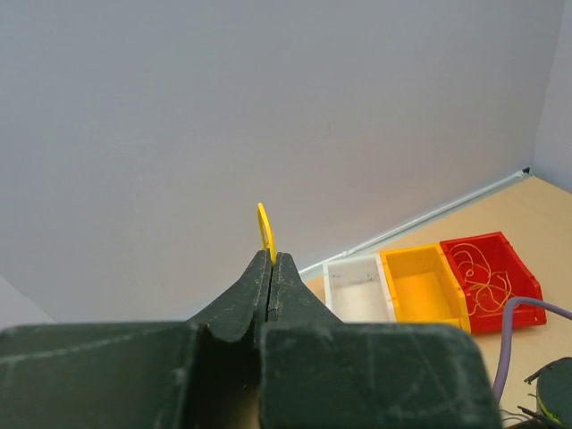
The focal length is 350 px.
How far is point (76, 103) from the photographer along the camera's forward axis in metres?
0.51

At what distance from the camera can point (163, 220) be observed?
0.66m

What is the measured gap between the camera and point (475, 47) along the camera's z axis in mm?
681

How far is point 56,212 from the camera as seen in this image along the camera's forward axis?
58.8 cm

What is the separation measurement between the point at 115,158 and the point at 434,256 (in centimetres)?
62.4

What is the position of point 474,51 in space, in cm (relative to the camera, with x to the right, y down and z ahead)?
(36.6, -33.2, 68.3)

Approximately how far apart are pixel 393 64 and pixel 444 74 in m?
0.12

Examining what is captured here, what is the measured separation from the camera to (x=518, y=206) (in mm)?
831

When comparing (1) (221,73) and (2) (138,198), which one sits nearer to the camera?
(1) (221,73)

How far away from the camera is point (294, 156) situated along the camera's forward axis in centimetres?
68.1

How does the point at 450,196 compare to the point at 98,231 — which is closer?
the point at 98,231

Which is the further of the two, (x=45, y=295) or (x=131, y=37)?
(x=45, y=295)

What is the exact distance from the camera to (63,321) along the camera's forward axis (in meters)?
0.71

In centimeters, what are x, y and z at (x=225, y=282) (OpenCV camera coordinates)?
(-14.4, 14.4, 79.8)

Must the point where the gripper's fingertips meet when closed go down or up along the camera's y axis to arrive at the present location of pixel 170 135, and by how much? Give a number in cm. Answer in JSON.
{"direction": "up", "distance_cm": 15.7}

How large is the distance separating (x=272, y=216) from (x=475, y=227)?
0.48 m

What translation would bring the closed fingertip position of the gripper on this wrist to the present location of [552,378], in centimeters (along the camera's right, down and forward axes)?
(21.4, 10.9, 12.4)

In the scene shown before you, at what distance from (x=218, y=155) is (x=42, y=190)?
0.29 metres

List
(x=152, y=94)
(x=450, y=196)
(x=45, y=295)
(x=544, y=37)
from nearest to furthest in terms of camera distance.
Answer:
(x=152, y=94)
(x=45, y=295)
(x=544, y=37)
(x=450, y=196)

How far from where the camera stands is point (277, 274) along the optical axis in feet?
0.37

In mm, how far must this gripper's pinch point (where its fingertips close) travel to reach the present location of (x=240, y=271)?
661

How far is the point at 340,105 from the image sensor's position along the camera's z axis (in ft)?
2.15

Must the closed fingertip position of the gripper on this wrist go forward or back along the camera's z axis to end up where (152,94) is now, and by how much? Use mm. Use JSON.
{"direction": "forward", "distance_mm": 391}

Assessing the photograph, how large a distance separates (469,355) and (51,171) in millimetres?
659

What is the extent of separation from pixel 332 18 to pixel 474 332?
581 millimetres

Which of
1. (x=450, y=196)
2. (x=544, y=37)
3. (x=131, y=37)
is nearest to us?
(x=131, y=37)

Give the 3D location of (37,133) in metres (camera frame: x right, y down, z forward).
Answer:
(-0.375, -0.129, 0.518)
